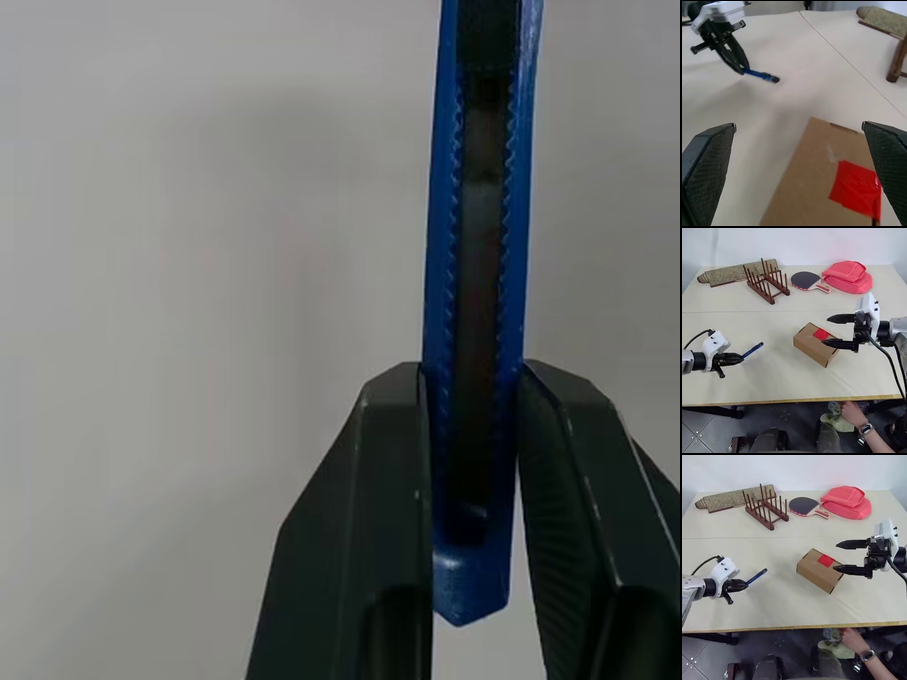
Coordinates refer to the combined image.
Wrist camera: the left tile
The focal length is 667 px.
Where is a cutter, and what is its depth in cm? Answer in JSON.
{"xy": [480, 192], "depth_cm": 9.1}
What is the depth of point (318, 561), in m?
0.061
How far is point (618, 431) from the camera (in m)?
0.072
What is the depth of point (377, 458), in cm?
6.9
